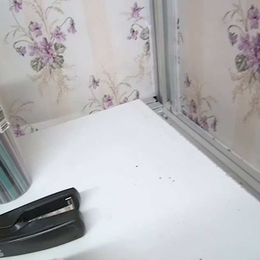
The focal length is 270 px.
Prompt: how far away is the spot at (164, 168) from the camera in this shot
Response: Approximately 13.9 inches.

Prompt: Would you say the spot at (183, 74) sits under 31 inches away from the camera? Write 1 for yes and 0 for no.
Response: 1

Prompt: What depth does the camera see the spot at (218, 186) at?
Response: Approximately 12.3 inches.

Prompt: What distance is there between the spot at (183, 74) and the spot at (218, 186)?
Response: Approximately 11.1 inches.

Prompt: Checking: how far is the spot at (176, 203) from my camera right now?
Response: Approximately 11.8 inches.

